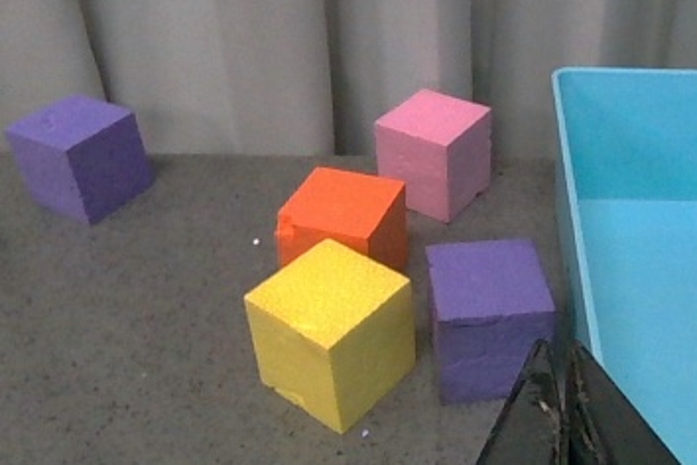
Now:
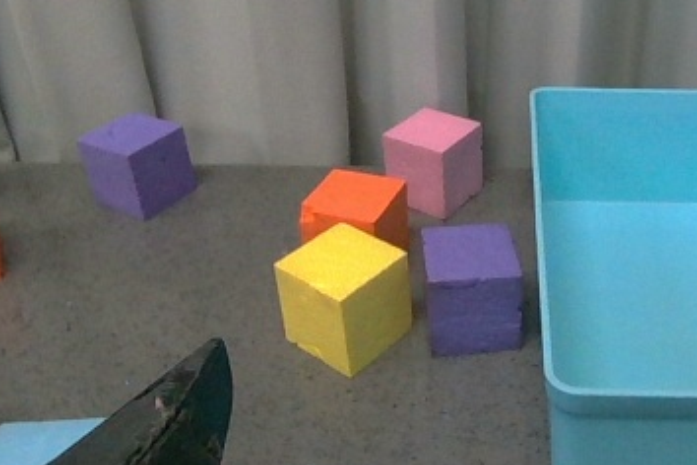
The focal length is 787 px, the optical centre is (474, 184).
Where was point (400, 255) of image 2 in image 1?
[402, 283]
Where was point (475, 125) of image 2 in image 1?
[483, 111]
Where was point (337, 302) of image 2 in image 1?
[325, 349]
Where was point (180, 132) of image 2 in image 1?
[131, 120]
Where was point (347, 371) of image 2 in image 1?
[337, 426]
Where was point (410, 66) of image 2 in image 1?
[405, 39]
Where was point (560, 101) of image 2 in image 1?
[586, 83]
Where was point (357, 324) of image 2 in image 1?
[349, 371]
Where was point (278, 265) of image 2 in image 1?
[250, 296]
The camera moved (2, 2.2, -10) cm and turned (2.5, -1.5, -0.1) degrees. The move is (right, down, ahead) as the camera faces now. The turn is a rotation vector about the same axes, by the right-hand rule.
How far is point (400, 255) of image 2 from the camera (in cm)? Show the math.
In image 1: (402, 283)
Lens distortion: small
Without the rotation = (402, 283) rotated by (-2.5, 1.5, 0.1) degrees = (422, 318)
Shift in y = 318 - 255 = 63 px
Pixels from centre = 318 - 184 = 134 px
Depth = (focal length * move down - pixels from centre * move ahead) / shift = (787 * 2.2 - 134 * (-10)) / 63 = (1731.4 - (-1340)) / 63 = 3071.4 / 63 = 48.8 cm
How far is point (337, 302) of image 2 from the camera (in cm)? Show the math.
In image 1: (325, 349)
Lens distortion: small
Without the rotation = (325, 349) rotated by (-2.5, 1.5, 0.1) degrees = (345, 384)
Shift in y = 384 - 302 = 82 px
Pixels from centre = 384 - 184 = 200 px
Depth = (focal length * move down - pixels from centre * move ahead) / shift = (787 * 2.2 - 200 * (-10)) / 82 = (1731.4 - (-2000)) / 82 = 3731.4 / 82 = 45.5 cm
